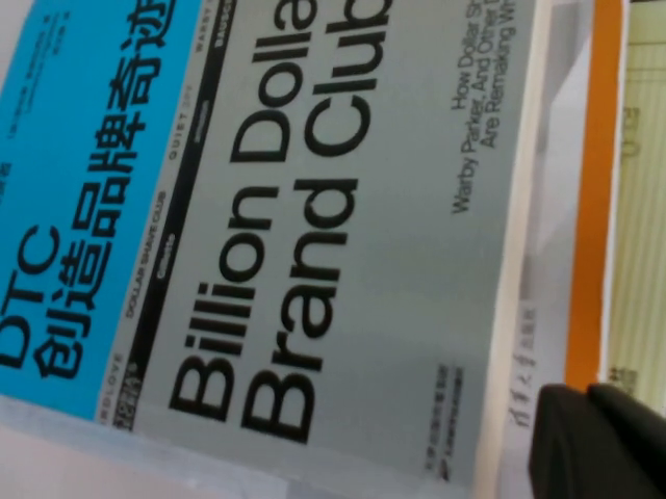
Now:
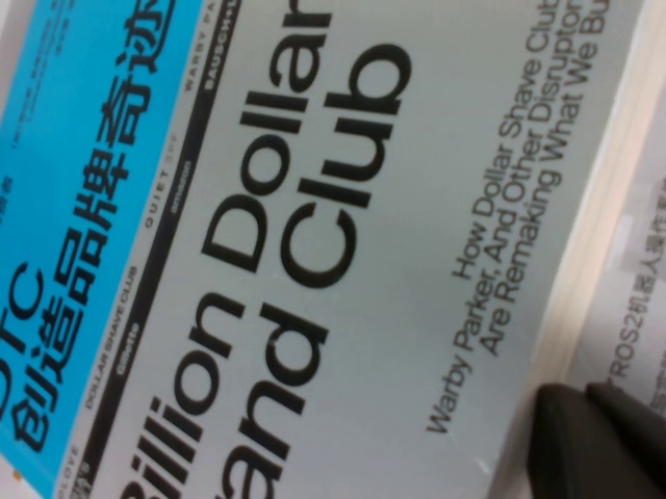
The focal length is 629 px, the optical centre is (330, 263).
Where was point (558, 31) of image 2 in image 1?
out of view
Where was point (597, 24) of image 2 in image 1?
out of view
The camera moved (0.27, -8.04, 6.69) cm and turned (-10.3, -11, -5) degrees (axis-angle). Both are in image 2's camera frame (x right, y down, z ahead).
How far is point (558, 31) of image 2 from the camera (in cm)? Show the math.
In image 1: out of view, so can't triangulate
Depth ~ 10.8 cm
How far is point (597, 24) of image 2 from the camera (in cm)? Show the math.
In image 1: out of view, so can't triangulate
Depth ~ 10.5 cm
